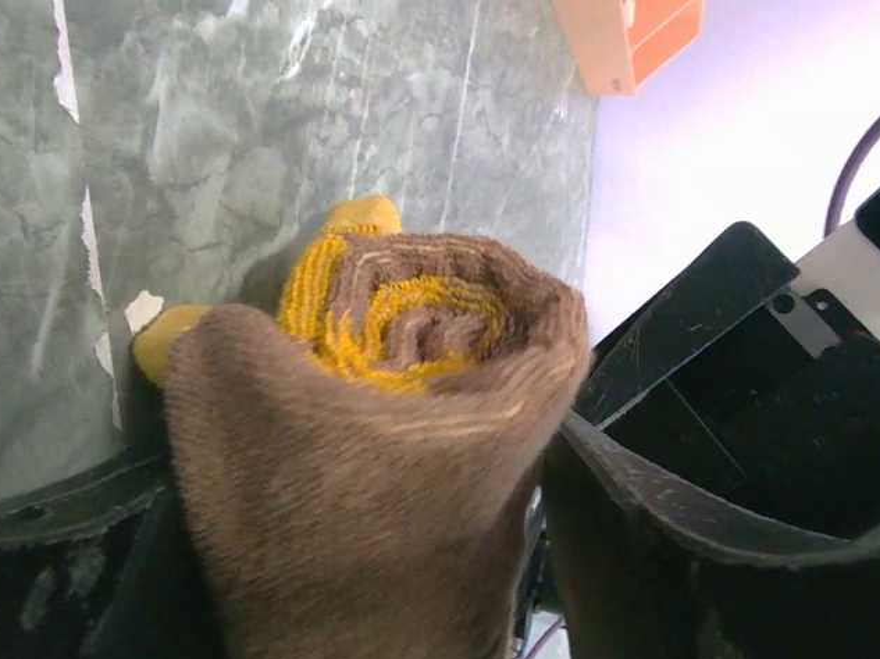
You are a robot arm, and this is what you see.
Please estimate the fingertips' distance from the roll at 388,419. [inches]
2.6
